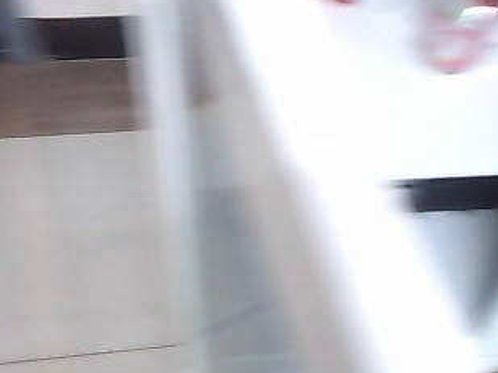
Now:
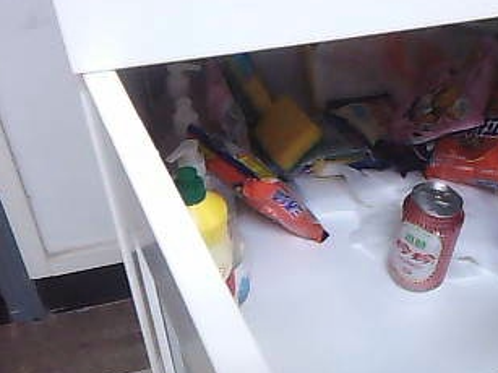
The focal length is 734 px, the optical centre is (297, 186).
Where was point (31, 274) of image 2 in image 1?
[26, 12]
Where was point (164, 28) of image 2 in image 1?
out of view
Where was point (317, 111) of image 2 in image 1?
out of view
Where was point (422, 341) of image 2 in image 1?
[443, 123]
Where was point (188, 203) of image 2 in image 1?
out of view
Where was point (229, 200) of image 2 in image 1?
out of view
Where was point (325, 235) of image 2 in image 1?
out of view
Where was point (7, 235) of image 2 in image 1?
out of view
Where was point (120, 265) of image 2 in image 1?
[122, 18]
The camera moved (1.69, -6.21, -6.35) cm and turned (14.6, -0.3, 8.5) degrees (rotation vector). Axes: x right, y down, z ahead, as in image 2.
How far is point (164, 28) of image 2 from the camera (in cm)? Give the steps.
Match in image 1: out of view, so can't triangulate
Depth ≈ 41.2 cm
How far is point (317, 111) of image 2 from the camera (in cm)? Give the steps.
Match in image 1: out of view, so can't triangulate
Depth ≈ 103.6 cm
